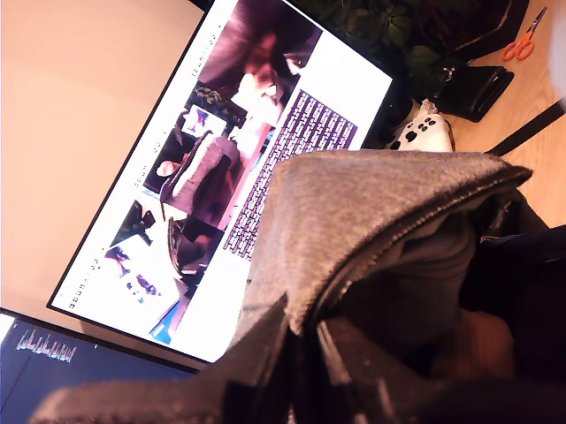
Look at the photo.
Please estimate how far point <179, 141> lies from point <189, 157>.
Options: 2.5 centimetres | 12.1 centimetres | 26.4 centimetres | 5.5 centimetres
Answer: 2.5 centimetres
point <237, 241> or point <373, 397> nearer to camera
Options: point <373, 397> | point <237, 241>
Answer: point <373, 397>
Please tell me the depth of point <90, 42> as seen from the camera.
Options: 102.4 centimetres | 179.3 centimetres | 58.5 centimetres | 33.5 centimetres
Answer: 58.5 centimetres
